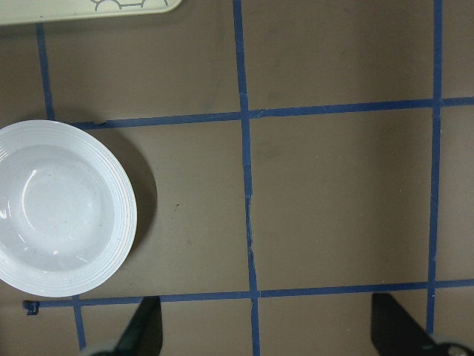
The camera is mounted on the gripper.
Query: left shift needed to align gripper with the white round plate located at column 59, row 208? Yes or no?
Result: Yes
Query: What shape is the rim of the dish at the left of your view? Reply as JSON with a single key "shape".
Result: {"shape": "round"}
Query: How far is the white round plate located at column 59, row 208 beyond where the jaws currently end, along the gripper axis (cm)? Just the number.
Result: 29
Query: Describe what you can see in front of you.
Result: I'm looking down at a brown surface marked with a grid of dark blue lines. A white plate sits at the left edge, partly cut off, and the edge of a pale object with a slot in it shows at the top left. Two dark gripper fingers are visible at the bottom, with nothing between them.
